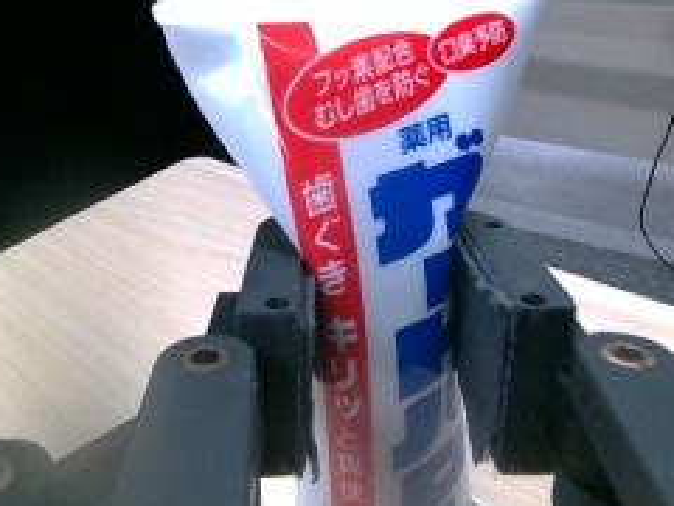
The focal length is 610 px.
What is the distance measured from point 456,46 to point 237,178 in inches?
20.04

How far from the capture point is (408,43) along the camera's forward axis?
76 mm

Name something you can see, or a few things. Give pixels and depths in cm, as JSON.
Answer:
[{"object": "white toothpaste tube", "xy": [369, 195], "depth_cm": 8.2}]

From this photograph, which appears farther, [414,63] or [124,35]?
[124,35]

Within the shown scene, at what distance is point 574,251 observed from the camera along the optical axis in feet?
5.071

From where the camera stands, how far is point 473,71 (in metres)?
0.080

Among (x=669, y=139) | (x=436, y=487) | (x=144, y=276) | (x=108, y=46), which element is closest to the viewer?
(x=436, y=487)

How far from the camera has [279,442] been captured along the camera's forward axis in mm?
82

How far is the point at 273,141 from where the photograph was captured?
7.9 cm

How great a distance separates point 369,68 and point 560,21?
1387 mm

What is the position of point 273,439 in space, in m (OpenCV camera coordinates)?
(-0.008, 0.025, 0.082)

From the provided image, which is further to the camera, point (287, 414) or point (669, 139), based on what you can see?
point (669, 139)

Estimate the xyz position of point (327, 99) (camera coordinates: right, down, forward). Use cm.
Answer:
(-0.1, -1.9, 7.7)

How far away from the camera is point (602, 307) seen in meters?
0.376

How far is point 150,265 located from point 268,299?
0.410 metres

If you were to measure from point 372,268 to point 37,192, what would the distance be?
2.835 feet

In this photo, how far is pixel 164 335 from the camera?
395 millimetres

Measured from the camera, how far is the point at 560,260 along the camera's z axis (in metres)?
1.528
